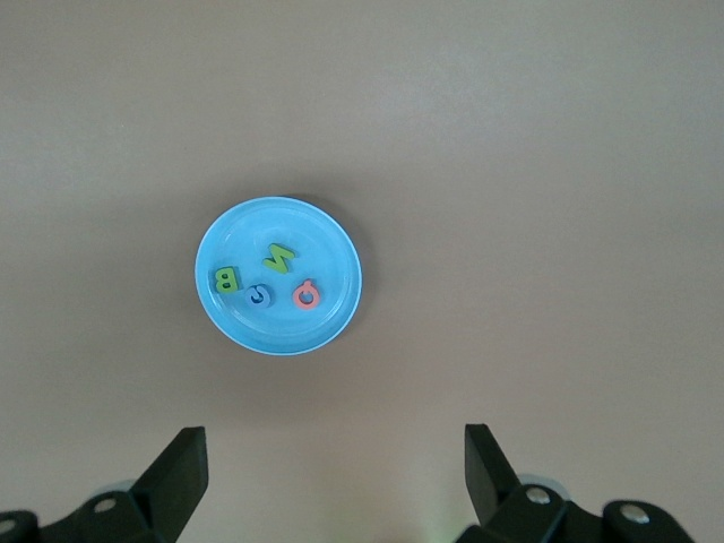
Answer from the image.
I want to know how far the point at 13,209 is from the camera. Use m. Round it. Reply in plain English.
The depth of the point at 13,209 is 0.53 m.
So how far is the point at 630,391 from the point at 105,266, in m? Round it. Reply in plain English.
distance from the point at 630,391 to the point at 105,266 is roughly 0.70 m
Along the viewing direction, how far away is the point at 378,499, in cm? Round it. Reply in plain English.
The distance from the camera to the point at 378,499 is 65 cm.
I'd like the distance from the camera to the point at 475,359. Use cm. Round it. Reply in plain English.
The z-distance from the camera to the point at 475,359 is 57 cm.
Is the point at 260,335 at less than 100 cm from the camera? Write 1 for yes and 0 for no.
1
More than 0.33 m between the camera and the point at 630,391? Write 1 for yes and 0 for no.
1
